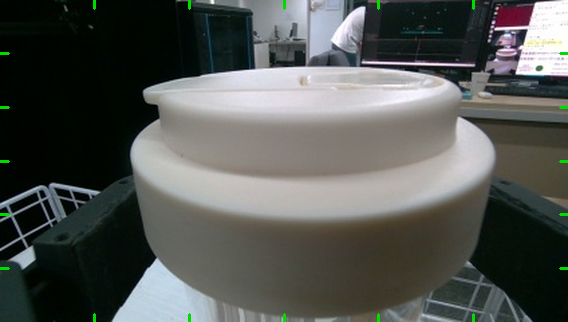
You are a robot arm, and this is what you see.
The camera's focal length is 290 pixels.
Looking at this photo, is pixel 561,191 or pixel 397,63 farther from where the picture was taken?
Pixel 397,63
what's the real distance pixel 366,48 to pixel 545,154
3.3 ft
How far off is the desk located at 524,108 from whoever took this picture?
4.0 ft
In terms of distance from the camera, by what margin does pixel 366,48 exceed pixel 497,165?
1.2 ft
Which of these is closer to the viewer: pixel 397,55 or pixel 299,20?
Pixel 397,55
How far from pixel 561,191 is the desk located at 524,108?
1.4 ft
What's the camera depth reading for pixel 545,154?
4.1 ft
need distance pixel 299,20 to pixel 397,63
11.2 ft
